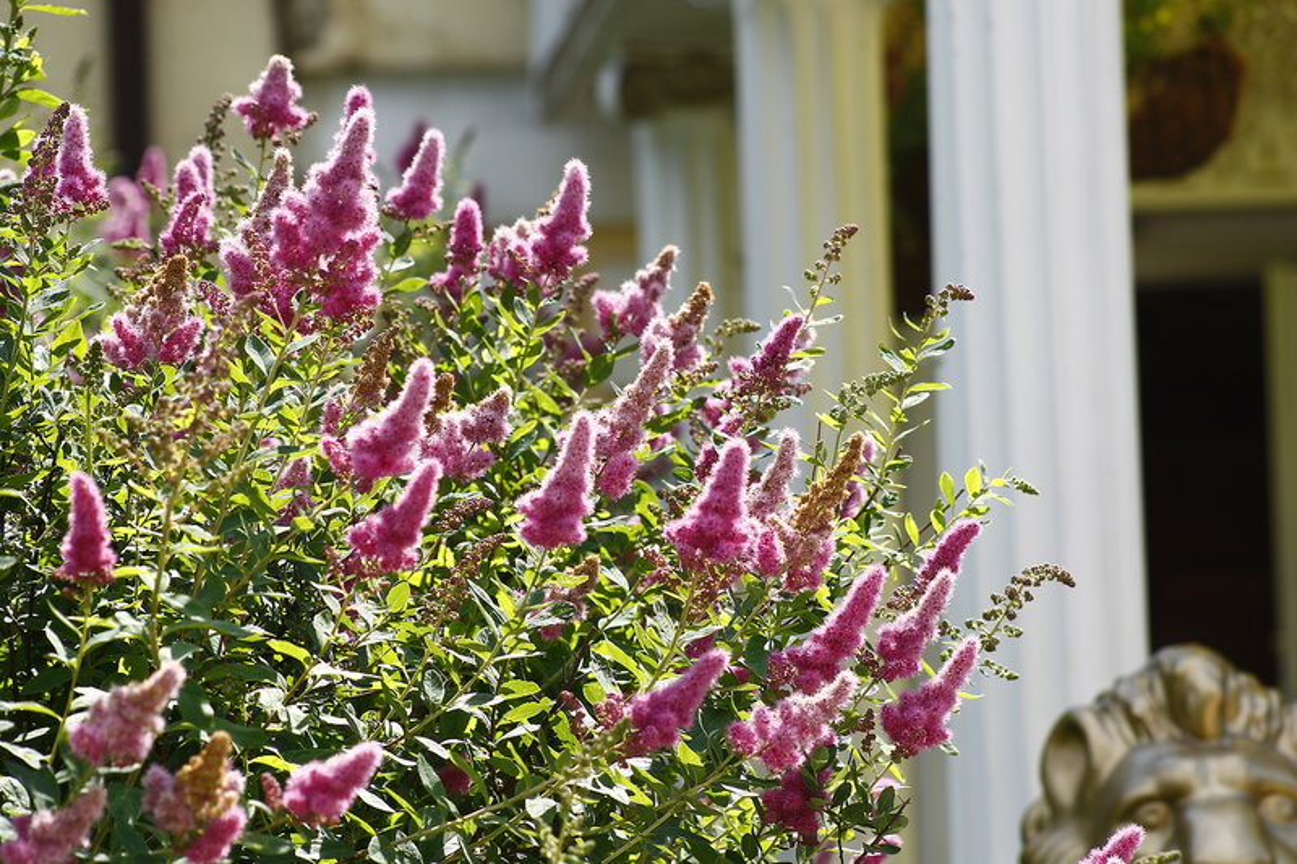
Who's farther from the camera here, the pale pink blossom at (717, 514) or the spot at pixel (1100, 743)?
The spot at pixel (1100, 743).
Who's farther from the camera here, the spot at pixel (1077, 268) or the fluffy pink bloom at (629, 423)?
The spot at pixel (1077, 268).
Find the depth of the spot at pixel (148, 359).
2.22 m.
